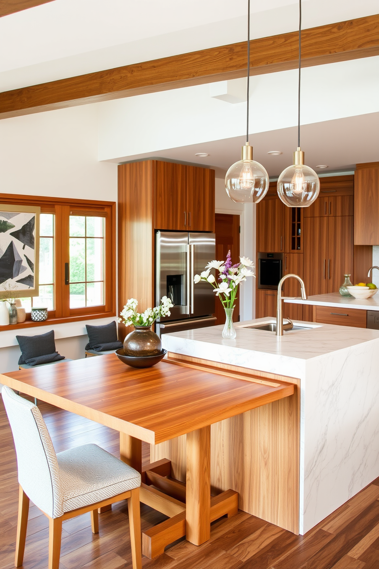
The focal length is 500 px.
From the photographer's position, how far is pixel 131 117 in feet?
16.8

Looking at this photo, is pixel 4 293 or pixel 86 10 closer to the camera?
pixel 86 10

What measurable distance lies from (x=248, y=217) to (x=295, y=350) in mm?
4749

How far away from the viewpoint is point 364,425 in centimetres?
300

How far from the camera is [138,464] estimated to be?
268 centimetres

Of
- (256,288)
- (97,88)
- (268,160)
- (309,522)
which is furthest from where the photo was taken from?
(256,288)

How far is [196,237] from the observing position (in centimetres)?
574

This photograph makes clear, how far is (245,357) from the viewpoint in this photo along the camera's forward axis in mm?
2707

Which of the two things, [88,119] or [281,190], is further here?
[88,119]

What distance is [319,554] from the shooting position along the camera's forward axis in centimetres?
231

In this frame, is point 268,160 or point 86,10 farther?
point 268,160

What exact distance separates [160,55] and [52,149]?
242 centimetres

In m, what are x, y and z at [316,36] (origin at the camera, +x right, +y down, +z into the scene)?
(0.67, -1.29, 2.61)

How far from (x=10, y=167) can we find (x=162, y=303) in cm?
275

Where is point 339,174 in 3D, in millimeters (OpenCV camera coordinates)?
(1884, -1384, 6301)

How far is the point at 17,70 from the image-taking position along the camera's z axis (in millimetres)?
3338

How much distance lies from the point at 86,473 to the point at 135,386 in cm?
45

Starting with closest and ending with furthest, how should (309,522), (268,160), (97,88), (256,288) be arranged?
(309,522), (97,88), (268,160), (256,288)

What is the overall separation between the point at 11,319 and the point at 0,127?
1807 mm

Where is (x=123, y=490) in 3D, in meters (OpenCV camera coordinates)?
(-0.28, 0.87, 2.10)

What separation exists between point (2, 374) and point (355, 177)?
14.7 ft

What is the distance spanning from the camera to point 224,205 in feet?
22.4

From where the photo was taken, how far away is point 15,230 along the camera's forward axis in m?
4.85
